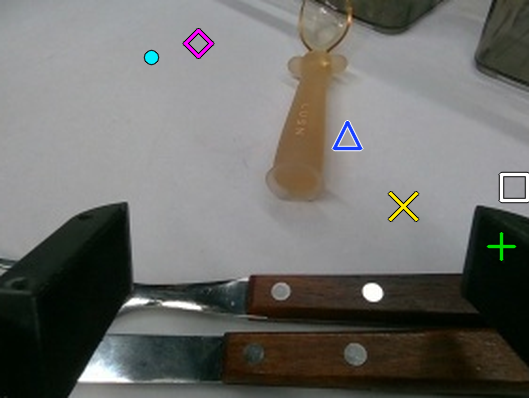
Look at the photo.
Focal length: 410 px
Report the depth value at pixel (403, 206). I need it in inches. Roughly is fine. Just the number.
6
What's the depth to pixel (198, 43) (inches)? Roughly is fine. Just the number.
9
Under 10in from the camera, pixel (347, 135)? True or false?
True.
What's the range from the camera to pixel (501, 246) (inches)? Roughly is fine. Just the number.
3
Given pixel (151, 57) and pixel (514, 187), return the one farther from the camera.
pixel (151, 57)
